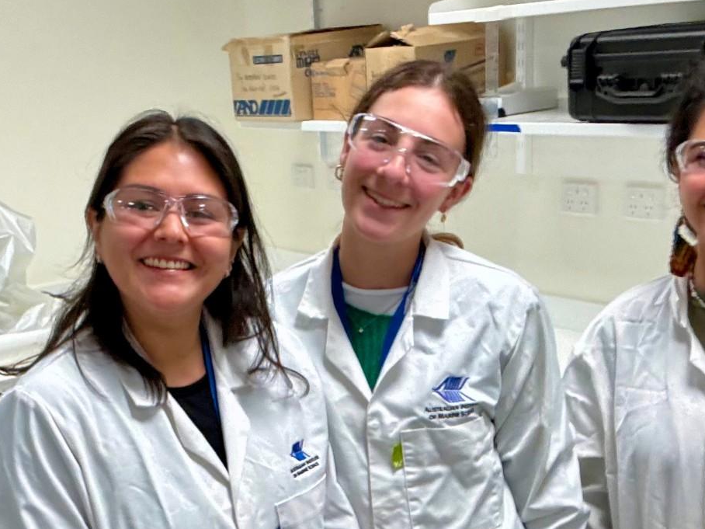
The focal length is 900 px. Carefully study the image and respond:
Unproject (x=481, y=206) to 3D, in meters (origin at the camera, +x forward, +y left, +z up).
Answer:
(3.02, -0.41, 0.19)

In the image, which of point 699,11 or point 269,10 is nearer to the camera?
point 699,11

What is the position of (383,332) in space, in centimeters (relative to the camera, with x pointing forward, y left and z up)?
(162, -5, -12)

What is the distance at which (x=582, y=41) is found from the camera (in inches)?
85.7

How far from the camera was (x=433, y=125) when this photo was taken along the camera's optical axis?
160 cm

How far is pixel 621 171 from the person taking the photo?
2.64 m

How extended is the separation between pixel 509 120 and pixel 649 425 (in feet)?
3.43

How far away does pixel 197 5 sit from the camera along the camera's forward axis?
3.62 meters

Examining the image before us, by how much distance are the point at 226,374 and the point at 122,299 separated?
0.64 ft

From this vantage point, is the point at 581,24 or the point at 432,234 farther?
the point at 581,24

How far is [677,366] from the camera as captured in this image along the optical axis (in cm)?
164

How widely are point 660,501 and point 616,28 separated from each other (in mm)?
1383

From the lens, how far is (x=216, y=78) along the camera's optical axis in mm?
3736

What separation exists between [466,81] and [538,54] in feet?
3.60

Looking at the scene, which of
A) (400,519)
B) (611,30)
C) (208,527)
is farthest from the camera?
(611,30)

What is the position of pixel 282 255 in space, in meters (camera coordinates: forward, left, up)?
(3.73, 0.30, 0.04)

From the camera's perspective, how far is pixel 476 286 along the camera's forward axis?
1.64 m

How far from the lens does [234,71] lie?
309 centimetres

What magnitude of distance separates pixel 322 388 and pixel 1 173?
2168 millimetres

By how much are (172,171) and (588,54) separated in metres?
1.23

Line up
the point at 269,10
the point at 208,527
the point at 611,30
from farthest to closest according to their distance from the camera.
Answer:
1. the point at 269,10
2. the point at 611,30
3. the point at 208,527

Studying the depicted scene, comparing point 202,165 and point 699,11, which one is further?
point 699,11

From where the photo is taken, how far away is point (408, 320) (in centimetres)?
158
